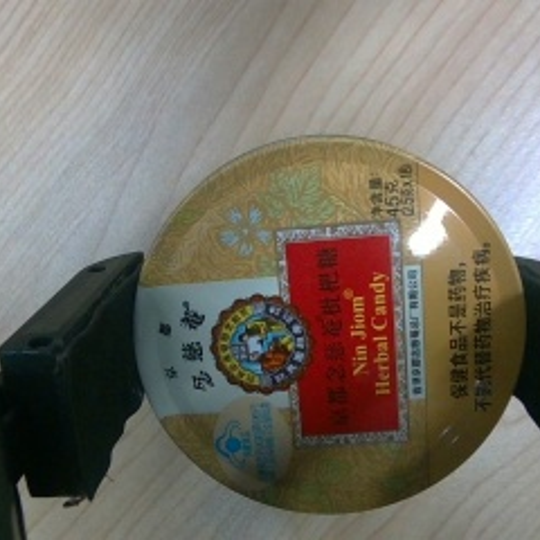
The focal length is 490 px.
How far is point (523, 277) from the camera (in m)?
0.087
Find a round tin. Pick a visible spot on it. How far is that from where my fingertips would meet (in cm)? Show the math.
Where the fingertips would meet: at (318, 302), depth ≈ 11.4 cm
Round tin: at (331, 313), depth ≈ 8.0 cm
Forward = object depth - fingertip depth = 8.0 - 11.4 = -3.4 cm
Right of the fingertips ≈ 0.0 cm
Down from the fingertips ≈ 0.0 cm
Distance = √(forward² + right² + down²) = √((-3.4)² + 0.0² + 0.0²) = 3.4 cm
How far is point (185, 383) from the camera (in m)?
0.085
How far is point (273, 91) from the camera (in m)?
0.138
